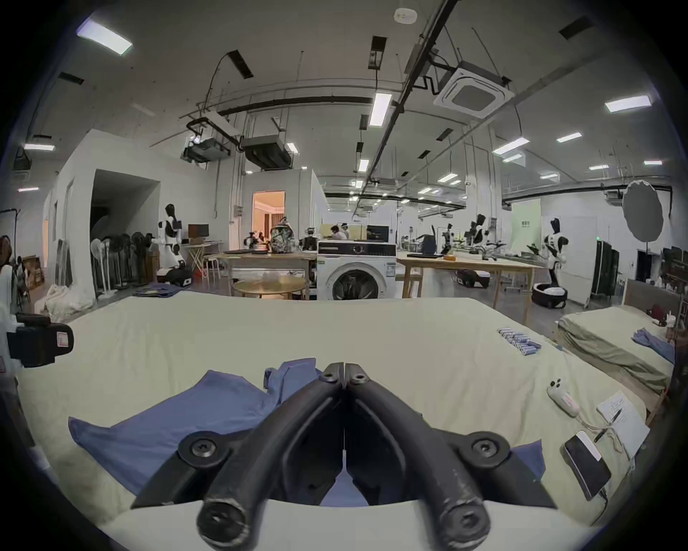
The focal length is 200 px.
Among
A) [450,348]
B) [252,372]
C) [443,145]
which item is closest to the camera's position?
[252,372]

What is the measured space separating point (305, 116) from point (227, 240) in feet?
16.281

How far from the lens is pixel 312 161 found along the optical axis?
8266 mm

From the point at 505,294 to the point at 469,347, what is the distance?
399.9 centimetres

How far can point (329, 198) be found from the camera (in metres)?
8.657

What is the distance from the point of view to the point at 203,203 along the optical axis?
4966 mm

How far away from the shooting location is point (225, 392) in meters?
0.338

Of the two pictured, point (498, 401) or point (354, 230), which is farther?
point (354, 230)

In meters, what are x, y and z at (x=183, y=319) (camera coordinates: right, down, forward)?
(-0.643, 0.177, 0.642)

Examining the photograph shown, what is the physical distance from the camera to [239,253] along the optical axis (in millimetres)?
1678

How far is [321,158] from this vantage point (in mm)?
8213

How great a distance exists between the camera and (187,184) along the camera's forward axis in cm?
418.2

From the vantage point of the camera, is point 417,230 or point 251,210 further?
point 417,230

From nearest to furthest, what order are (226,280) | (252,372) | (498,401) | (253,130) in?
(498,401), (252,372), (226,280), (253,130)

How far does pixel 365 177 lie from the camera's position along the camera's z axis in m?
8.339

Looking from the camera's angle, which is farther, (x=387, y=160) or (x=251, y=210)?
(x=387, y=160)

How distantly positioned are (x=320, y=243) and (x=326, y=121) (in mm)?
7096

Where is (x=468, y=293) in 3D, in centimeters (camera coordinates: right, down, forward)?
(258.5, 36.8, 369.9)

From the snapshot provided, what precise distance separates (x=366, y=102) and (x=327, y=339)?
14.473 feet

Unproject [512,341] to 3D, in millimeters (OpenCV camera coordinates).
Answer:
(594, 233, 532)

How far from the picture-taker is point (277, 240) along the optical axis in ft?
5.546

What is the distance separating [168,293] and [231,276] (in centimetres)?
97.4

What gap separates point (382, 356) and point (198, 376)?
0.486 metres
